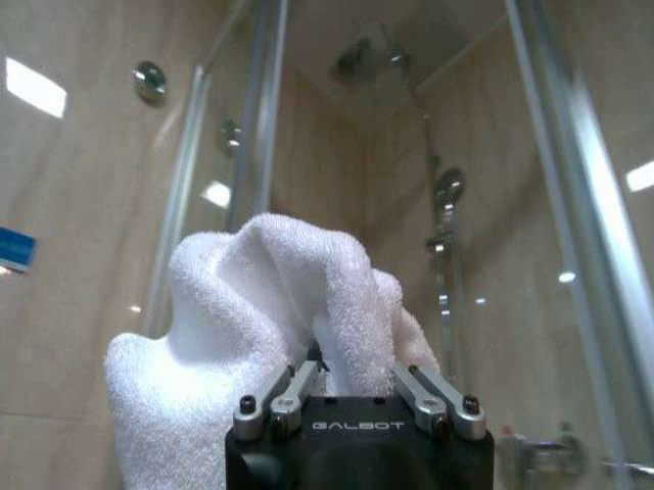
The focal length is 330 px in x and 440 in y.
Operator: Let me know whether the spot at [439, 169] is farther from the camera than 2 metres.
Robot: No.
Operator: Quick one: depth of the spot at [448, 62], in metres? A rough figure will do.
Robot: Depth: 1.03 metres.
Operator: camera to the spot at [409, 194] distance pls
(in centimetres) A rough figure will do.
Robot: The spot at [409, 194] sits about 103 centimetres away.
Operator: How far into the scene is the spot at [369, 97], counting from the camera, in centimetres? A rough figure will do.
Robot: The camera is 116 centimetres from the spot at [369, 97].
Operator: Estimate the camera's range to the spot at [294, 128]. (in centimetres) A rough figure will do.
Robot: That's 104 centimetres.
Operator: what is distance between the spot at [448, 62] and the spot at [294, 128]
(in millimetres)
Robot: It comes to 501 millimetres.
